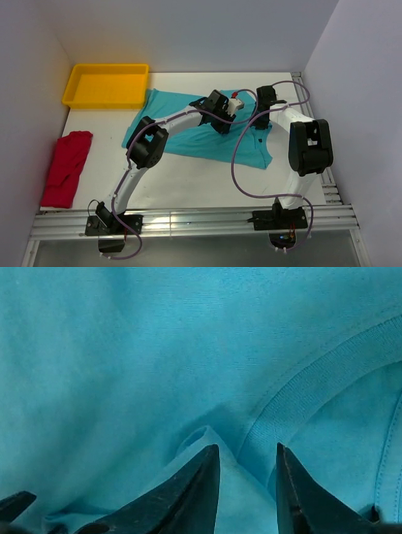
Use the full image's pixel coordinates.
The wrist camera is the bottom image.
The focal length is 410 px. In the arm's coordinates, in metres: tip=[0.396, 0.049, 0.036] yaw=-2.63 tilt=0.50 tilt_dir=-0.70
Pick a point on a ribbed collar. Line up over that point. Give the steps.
Ribbed collar: pixel (366, 356)
Where the gripper would land: (258, 428)
Gap right in the image ≈ 0.040 m
Gap up in the image ≈ 0.035 m
Image right, in the arm's axes = (cos(yaw), sin(yaw)) = (cos(-2.63), sin(-2.63)) = (-0.872, -0.490)
Image up, in the arm's axes = (-sin(yaw), cos(yaw)) = (0.490, -0.872)
Move = gap right * image right + gap up * image up = 0.040 * (-0.872, -0.490) + 0.035 * (0.490, -0.872) = (-0.018, -0.050) m
Target = tip + move = (0.396, 0.049) + (-0.018, -0.050) = (0.378, -0.001) m
Length of the move = sqrt((-0.018)^2 + (-0.050)^2) = 0.053 m
Already lined up (within 0.02 m)? 0.053 >= 0.02, so no
